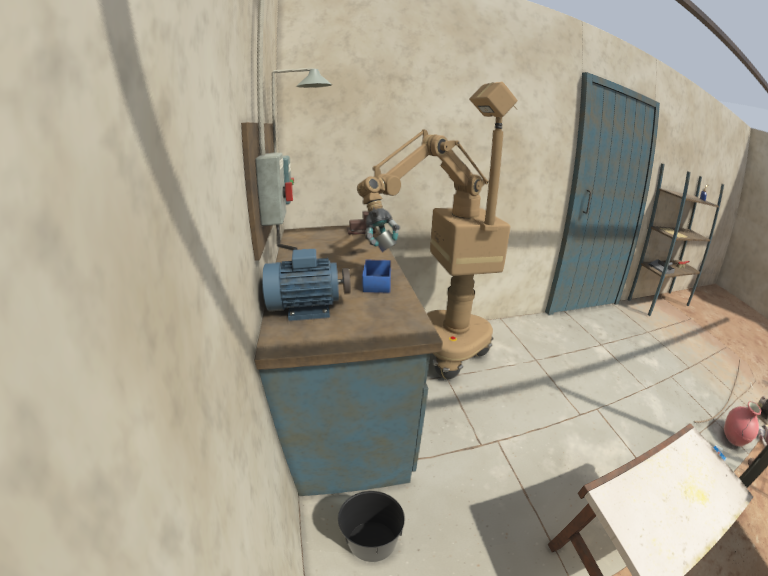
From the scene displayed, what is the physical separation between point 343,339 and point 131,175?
78.6 cm

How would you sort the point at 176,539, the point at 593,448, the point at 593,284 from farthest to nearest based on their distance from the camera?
the point at 593,284 > the point at 593,448 > the point at 176,539

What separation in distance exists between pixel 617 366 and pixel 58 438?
9.328 feet

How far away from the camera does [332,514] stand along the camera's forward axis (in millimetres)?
1252

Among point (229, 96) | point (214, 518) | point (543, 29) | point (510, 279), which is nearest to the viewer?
point (214, 518)

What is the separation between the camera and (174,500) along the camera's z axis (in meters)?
0.313

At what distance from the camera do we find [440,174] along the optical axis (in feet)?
6.817

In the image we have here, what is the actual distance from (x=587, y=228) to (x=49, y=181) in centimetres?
303.5

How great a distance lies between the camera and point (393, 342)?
1006 millimetres

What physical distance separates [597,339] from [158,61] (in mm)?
3054

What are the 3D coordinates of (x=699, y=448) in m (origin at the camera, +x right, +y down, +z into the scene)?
(1.315, 0.669, 0.855)

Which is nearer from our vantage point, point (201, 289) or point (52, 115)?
point (52, 115)

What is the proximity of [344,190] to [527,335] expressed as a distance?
1757 millimetres

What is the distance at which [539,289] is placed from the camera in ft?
8.789

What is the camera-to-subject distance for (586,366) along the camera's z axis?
6.981ft

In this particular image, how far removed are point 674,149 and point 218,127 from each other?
3811mm

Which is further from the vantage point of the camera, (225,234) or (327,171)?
(327,171)

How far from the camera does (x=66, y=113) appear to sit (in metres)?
0.170

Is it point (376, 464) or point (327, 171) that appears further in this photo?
point (327, 171)

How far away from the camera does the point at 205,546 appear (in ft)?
1.142

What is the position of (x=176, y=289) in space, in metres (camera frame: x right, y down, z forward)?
(-0.310, 0.002, 0.441)

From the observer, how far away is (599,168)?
7.248 feet

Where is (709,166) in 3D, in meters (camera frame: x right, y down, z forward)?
(3.834, -1.431, 2.479)
